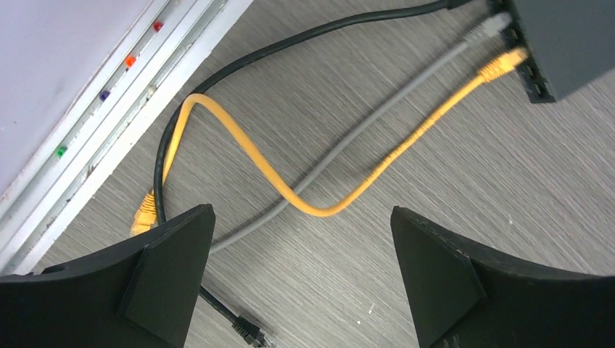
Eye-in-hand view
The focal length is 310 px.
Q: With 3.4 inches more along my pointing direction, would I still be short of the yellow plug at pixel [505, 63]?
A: Yes
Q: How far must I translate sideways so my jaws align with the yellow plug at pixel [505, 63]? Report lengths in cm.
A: From here, 15.2 centimetres right.
